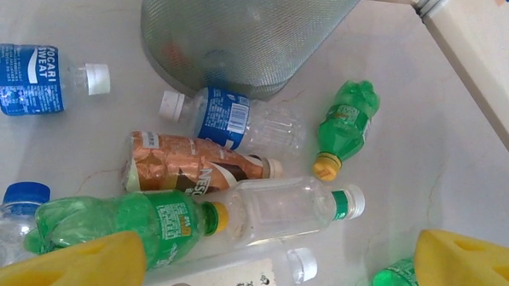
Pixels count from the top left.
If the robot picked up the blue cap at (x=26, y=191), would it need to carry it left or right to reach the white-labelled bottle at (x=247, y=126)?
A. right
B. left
A
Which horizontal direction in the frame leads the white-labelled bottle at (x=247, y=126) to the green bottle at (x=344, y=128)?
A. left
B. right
B
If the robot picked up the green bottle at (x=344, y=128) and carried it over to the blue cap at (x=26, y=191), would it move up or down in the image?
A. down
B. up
A
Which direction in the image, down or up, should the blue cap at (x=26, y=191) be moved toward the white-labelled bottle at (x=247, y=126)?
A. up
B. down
A
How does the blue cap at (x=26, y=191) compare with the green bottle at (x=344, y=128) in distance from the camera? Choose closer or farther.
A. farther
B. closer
B
